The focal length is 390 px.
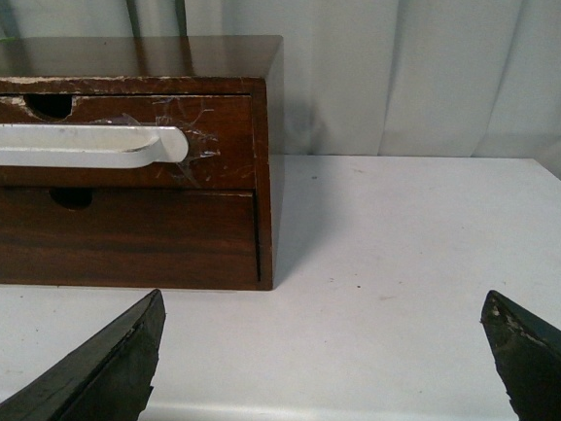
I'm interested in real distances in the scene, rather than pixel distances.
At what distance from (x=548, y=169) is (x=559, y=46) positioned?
203 mm

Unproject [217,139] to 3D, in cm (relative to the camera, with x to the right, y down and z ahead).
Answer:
(-5.0, -5.7, 30.9)

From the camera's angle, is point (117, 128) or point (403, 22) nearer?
point (117, 128)

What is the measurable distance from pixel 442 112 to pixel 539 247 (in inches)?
10.19

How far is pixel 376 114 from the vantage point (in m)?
0.62

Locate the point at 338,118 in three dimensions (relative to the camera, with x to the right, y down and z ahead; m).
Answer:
(0.096, -0.151, 0.634)

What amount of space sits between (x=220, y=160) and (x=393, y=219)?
0.942 ft

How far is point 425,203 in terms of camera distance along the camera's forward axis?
55.0cm

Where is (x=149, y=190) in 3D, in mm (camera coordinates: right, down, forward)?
(-114, -18, 336)

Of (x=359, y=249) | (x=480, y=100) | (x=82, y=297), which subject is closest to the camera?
(x=82, y=297)

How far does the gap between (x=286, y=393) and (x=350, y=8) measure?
0.50 m

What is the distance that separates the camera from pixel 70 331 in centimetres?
35.7

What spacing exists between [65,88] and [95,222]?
0.12 m

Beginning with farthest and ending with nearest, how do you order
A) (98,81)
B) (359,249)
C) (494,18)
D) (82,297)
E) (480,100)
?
(480,100), (494,18), (359,249), (82,297), (98,81)

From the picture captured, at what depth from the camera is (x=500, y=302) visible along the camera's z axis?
92 mm

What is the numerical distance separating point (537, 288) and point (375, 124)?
13.47 inches

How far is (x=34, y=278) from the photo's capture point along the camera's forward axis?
15.92 inches

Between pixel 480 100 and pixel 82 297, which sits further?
pixel 480 100

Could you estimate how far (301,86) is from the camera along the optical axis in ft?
2.00

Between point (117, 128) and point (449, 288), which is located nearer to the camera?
point (117, 128)

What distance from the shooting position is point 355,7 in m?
0.54

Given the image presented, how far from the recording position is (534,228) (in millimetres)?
498

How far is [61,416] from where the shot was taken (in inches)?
2.50
